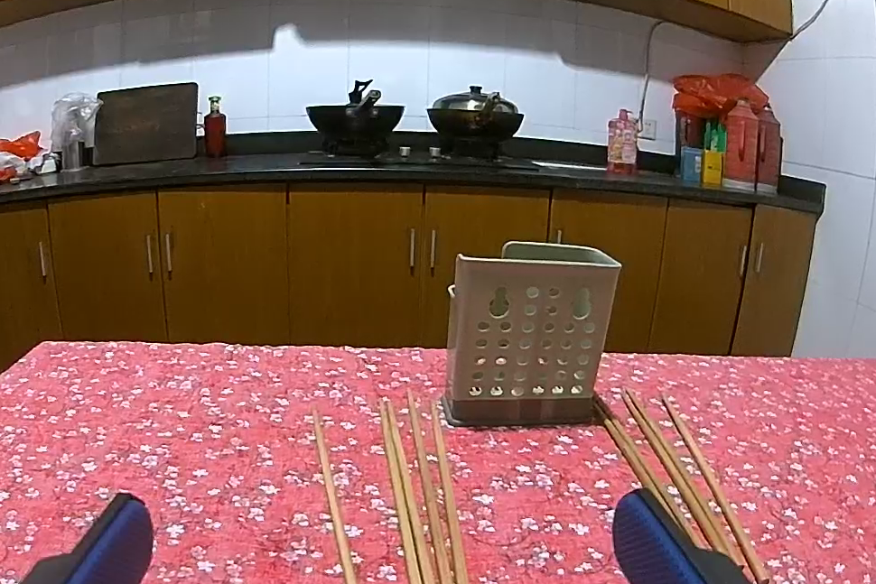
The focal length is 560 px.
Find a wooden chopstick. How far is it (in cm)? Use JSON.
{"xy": [747, 547], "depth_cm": 29.2}
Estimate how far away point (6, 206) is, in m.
1.39
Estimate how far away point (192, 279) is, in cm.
153.5
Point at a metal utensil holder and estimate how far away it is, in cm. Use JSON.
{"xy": [526, 311], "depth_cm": 42.3}
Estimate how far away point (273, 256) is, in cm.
153.4
